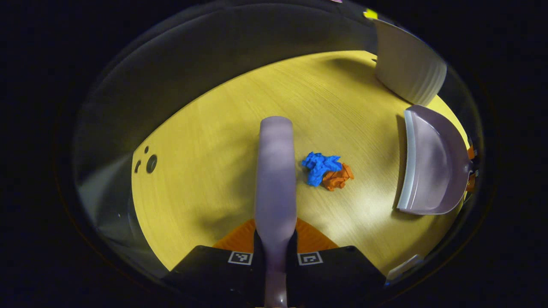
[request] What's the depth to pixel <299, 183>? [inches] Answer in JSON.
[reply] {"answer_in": 7.0}
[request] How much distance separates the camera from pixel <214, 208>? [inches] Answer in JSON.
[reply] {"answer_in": 7.1}
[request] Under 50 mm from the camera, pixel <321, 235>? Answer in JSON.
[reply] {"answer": false}
